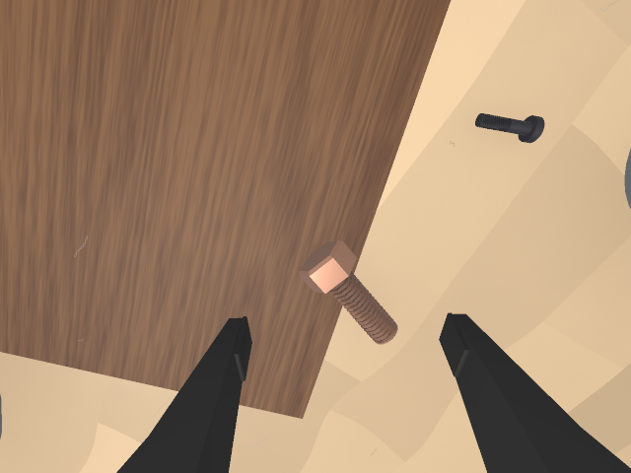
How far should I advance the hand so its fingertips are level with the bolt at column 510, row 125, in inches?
Approx. 1.0 inches.
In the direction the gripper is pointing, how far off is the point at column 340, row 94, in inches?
Around 1.3 inches to go.
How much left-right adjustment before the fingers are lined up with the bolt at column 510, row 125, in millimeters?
47 millimeters right, approximately.
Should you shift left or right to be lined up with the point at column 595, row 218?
Right, no doubt.
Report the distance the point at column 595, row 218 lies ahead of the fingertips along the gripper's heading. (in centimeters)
About 2.0 centimeters, forward only.
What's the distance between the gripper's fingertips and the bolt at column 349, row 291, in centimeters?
My estimate: 1.6 centimeters.
